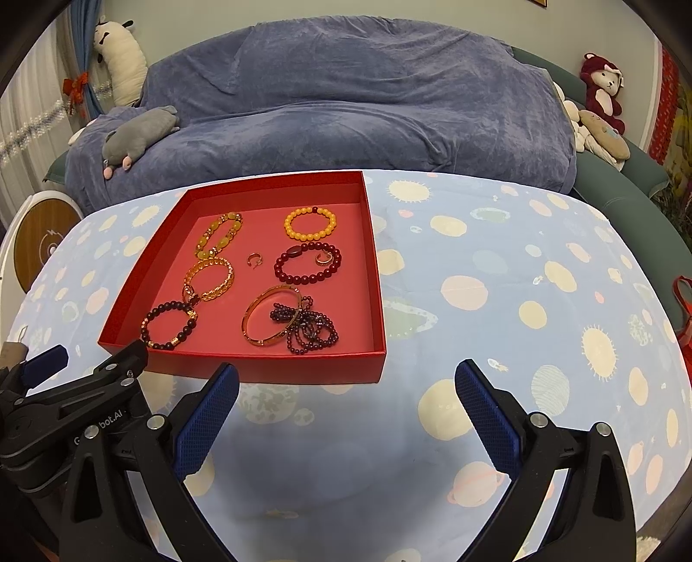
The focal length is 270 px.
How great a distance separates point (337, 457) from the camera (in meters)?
0.156

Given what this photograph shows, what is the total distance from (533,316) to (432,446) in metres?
0.164

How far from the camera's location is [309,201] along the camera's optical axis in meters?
0.334

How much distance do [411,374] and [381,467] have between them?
0.075 metres

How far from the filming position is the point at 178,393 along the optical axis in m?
0.181

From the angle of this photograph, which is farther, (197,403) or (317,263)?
(317,263)

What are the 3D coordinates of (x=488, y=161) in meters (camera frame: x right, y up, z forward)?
(0.478, 0.442, 0.742)

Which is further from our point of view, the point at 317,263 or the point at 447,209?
the point at 447,209

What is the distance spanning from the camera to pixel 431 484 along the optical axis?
139 millimetres

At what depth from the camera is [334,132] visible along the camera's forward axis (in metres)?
0.730

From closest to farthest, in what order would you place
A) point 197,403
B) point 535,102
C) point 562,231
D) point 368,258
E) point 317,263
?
point 197,403, point 368,258, point 317,263, point 562,231, point 535,102

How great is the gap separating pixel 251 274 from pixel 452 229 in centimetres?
23.8

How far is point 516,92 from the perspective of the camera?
0.766 m

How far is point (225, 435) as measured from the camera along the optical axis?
16.3 cm

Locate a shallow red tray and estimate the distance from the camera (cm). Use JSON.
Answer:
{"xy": [268, 368], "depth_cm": 16.4}

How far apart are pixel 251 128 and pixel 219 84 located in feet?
1.881

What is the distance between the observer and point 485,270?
26.1cm

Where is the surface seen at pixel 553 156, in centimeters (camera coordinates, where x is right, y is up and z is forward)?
(81.6, 53.5, 72.3)
